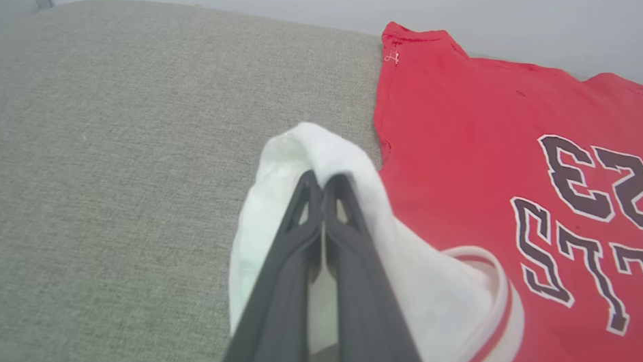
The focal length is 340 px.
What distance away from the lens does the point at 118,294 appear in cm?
16.2

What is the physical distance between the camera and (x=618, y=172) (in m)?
0.245

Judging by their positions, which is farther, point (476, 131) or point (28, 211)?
point (476, 131)

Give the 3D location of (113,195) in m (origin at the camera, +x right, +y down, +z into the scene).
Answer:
(-0.116, 0.008, 0.193)

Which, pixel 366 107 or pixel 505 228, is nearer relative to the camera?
pixel 505 228

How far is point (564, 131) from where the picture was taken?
10.75 inches

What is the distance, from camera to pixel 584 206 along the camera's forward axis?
217 millimetres

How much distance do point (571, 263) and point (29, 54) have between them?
443 mm

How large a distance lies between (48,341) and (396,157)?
8.05 inches

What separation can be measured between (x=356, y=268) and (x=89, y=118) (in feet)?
0.788

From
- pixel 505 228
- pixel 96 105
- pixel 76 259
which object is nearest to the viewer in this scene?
pixel 76 259

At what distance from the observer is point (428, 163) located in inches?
8.98

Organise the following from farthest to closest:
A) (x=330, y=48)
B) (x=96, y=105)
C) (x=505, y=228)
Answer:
(x=330, y=48), (x=96, y=105), (x=505, y=228)

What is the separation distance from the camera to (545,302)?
173mm

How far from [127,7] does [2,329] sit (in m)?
0.364

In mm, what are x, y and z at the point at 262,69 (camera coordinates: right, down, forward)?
(-52, -99, 292)

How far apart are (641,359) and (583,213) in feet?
0.290

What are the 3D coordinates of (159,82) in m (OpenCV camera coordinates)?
(-0.128, -0.078, 0.265)

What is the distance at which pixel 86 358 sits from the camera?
0.146m

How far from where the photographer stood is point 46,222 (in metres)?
0.180

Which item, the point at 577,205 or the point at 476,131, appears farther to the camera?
the point at 476,131

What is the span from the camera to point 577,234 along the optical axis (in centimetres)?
20.2

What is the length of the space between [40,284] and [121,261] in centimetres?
3.5
